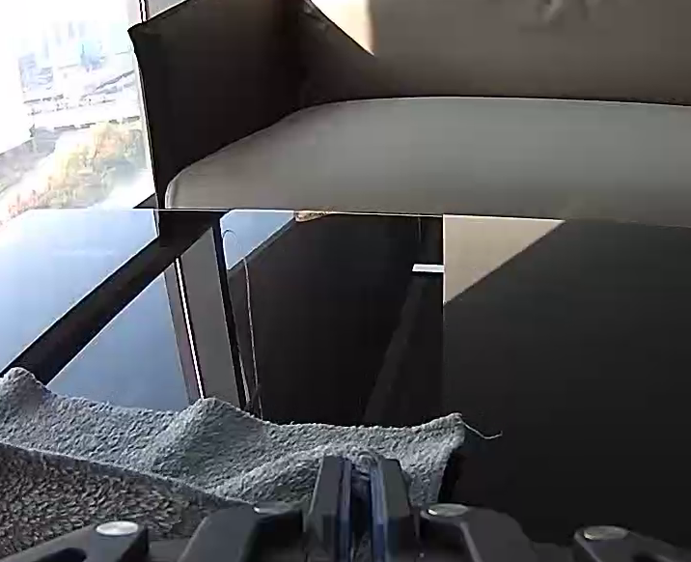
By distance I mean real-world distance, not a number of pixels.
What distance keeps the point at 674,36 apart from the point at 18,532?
1281 millimetres

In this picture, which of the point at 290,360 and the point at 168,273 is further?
the point at 168,273

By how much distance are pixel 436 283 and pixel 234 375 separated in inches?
5.95

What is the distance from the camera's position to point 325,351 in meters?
0.388

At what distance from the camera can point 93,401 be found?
34.7 centimetres

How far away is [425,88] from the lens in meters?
1.266

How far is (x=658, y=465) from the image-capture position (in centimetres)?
27.7

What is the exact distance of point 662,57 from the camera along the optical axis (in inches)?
45.48

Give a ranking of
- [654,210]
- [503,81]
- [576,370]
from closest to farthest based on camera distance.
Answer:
1. [576,370]
2. [654,210]
3. [503,81]

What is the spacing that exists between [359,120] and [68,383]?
79.3cm

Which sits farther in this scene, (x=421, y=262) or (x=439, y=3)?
(x=439, y=3)

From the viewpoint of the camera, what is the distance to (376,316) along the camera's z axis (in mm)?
422

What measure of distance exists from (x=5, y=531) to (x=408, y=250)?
1.201ft

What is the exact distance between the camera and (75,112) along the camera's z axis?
1.904 m

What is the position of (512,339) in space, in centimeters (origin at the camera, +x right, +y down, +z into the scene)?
(9.1, 3.1, 38.4)

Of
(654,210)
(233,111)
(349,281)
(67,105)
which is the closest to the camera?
(349,281)

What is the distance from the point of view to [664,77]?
116.9cm

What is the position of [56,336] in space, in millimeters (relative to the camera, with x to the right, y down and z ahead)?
(-184, 34, 431)

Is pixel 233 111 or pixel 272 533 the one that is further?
pixel 233 111

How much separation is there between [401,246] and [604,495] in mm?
281

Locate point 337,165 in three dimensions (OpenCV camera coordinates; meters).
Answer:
(-0.011, -0.145, 0.896)

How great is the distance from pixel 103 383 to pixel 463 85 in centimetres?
101.9

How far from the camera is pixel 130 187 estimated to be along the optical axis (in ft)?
7.117
